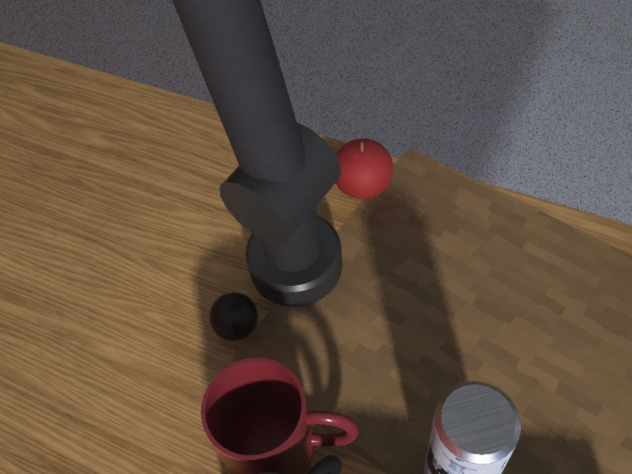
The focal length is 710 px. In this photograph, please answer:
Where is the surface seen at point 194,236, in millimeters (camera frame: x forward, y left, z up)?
(699, 121, 0)

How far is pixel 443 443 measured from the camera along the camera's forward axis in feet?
1.439

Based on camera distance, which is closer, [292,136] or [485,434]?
[485,434]

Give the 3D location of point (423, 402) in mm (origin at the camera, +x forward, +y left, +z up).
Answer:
(588, -89, -138)

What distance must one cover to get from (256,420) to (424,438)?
138 mm

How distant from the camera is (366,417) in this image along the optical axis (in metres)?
0.585

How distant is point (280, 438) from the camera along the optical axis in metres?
0.575

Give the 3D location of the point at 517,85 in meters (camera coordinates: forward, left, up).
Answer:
(1.953, -0.553, 0.417)

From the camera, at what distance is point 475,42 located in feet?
6.750

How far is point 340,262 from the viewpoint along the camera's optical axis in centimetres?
64.6

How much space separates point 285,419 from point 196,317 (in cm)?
13.2

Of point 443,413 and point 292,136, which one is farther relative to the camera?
point 292,136

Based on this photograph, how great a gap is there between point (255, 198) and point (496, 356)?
25.1cm

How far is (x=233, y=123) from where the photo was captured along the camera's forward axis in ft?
1.582

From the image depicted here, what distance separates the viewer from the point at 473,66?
2005mm

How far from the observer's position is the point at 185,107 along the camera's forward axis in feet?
2.619

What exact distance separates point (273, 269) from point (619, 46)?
1.733m

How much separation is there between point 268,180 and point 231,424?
21.0 cm

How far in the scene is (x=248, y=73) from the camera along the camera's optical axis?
0.449m

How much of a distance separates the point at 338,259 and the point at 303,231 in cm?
6.4
